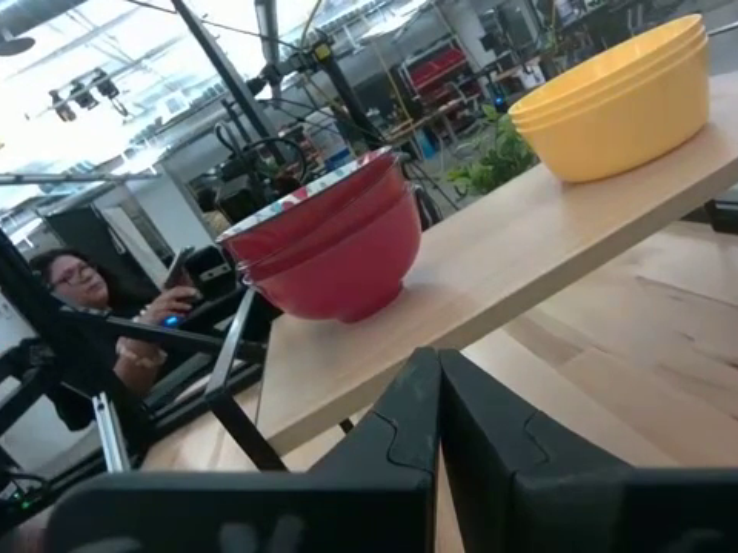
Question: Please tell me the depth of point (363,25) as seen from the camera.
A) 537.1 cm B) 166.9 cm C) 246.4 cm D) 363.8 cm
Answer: D

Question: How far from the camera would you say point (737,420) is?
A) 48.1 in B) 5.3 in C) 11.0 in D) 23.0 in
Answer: C

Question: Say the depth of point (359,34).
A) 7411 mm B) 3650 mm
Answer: B

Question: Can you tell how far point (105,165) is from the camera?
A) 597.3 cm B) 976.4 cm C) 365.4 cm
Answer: C

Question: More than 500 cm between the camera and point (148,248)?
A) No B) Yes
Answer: A

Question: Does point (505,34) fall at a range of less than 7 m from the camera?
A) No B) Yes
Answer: B

